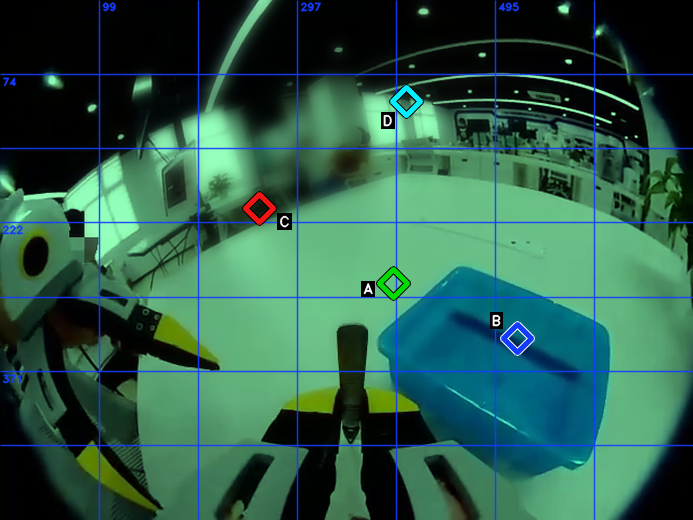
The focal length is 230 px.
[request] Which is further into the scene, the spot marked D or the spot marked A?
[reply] The spot marked D lies farther out.
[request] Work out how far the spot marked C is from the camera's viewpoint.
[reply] About 2120 millimeters from the camera.
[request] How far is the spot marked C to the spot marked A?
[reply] The distance is about 2160 millimeters.
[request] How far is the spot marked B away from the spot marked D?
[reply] ~6237 millimeters
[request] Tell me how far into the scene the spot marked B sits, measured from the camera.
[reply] 171 millimeters, roughly.
